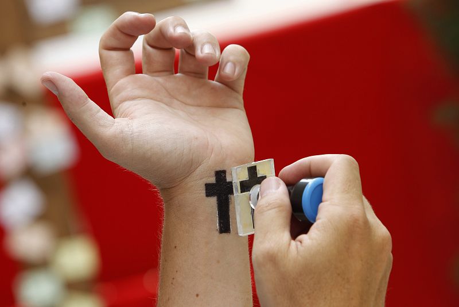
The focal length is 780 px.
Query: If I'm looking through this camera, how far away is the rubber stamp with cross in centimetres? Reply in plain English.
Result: Looking through the camera, the rubber stamp with cross is about 50.9 cm away.
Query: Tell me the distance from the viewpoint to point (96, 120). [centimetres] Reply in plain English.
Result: From the viewpoint of this photo, point (96, 120) is 47.8 cm away.
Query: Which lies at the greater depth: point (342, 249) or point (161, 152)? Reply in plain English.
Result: Looking at point (342, 249) and point (161, 152), the one further back is point (161, 152).
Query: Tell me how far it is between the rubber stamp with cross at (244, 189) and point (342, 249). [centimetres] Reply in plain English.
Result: The direct distance between the rubber stamp with cross at (244, 189) and point (342, 249) works out to 10.6 cm.
